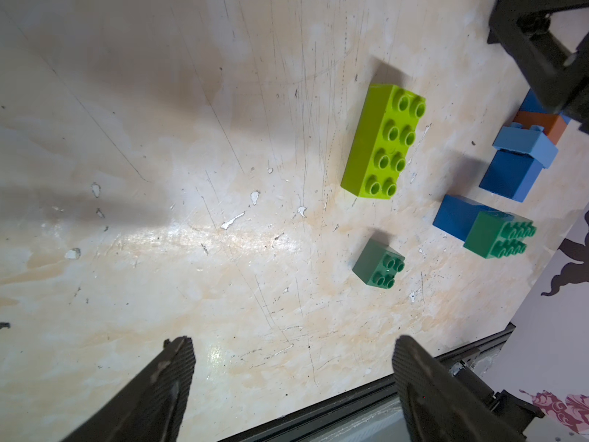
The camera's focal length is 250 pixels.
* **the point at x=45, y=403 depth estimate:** 134mm
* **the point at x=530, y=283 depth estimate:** 567mm
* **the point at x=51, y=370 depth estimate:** 128mm
